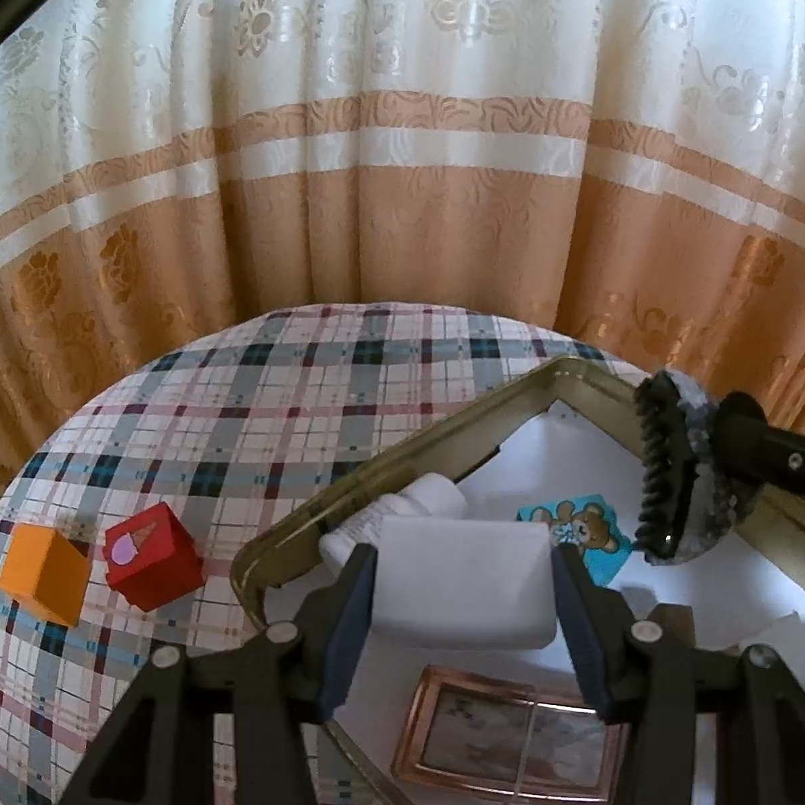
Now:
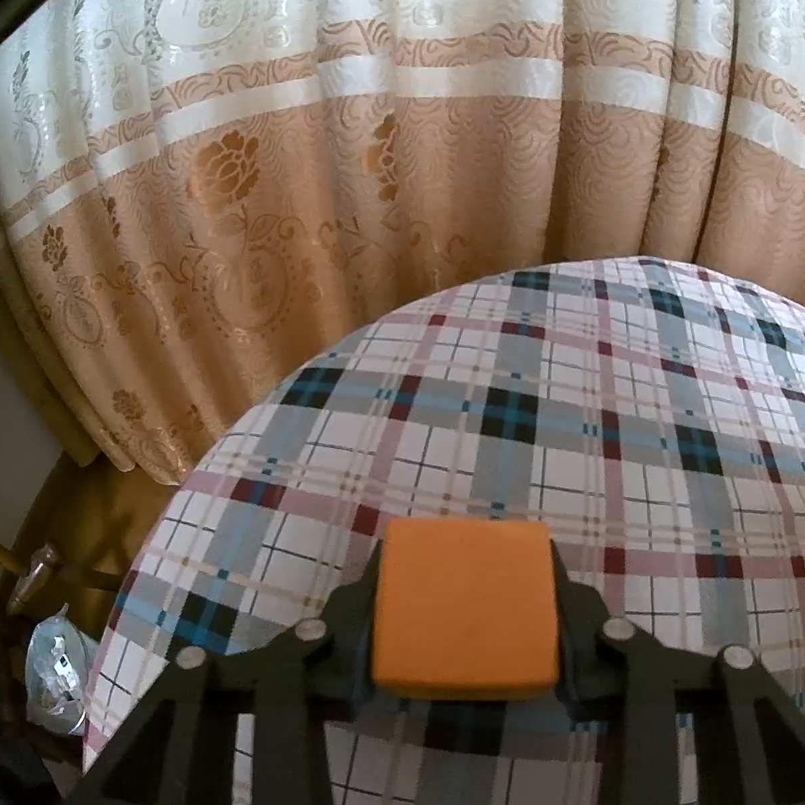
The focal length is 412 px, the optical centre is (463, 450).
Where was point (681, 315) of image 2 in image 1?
[263, 362]
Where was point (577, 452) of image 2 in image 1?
[127, 490]
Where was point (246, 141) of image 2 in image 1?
[48, 258]
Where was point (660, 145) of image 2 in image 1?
[302, 199]
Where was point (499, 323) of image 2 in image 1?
[125, 406]
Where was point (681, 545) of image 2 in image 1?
hidden
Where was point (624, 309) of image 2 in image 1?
[212, 372]
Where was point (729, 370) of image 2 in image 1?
[288, 403]
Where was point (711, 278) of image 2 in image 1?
[334, 312]
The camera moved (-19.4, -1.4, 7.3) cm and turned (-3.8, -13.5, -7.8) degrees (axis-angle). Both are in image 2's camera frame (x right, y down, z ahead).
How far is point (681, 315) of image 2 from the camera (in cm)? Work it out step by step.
In image 1: (263, 362)
Lens distortion: too large to triangulate
Depth ≈ 20.8 cm
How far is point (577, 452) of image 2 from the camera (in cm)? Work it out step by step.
In image 1: (127, 490)
Lens distortion: too large to triangulate
Depth ≈ 15.1 cm
